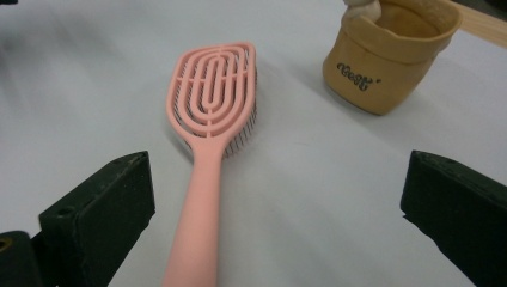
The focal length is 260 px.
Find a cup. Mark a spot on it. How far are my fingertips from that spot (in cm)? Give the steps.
Where the fingertips would meet: pixel (273, 158), depth ≈ 11.2 cm
Cup: pixel (380, 56), depth ≈ 18.7 cm
Ahead = object depth − fingertip depth = 18.7 − 11.2 = 7.5 cm
Right of the fingertips ≈ 8.4 cm
Down from the fingertips ≈ -6.9 cm
Total distance = √(ahead² + right² + down²) = √(7.5² + 8.4² + (-6.9)²) = 13.2 cm
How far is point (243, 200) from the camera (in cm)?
19.2
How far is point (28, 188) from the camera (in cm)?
20.4
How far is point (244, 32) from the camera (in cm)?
30.9
